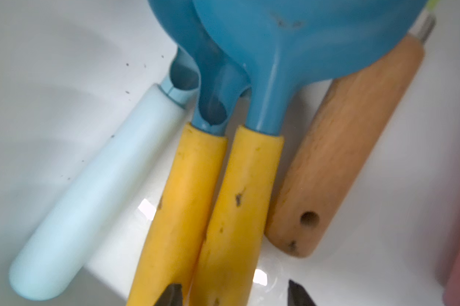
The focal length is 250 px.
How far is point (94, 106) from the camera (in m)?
0.106
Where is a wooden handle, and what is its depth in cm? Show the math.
Pixel: (362, 98)
Opposite edges: (312, 123), (368, 155)
Apparent size = √((368 - 312)² + (155 - 123)²) = 64 px
Real size ≈ 2.2 cm
Depth = focal length · real size / apparent size = 250 · 2.2 / 64 = 8.6 cm
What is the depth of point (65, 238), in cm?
10.4
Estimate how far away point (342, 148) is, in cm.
8.6
